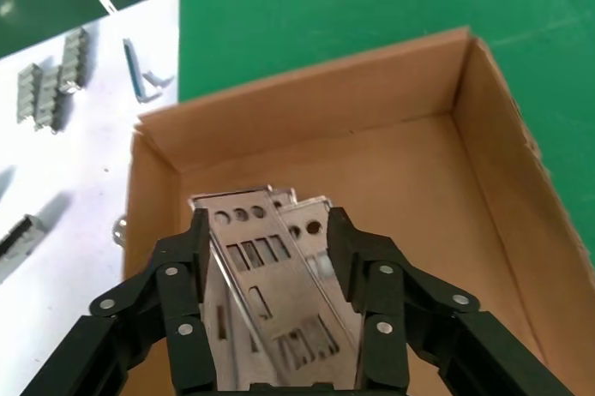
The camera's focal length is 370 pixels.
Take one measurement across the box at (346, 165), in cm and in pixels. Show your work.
Physical span: about 19.3 cm
Opposite edges: (158, 111), (575, 232)
Span in pixels = sqrt((575 - 158)^2 + (232 - 111)^2) = 434 px
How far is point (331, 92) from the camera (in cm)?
19.9
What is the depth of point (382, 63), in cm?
18.2
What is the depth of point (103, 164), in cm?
45.4
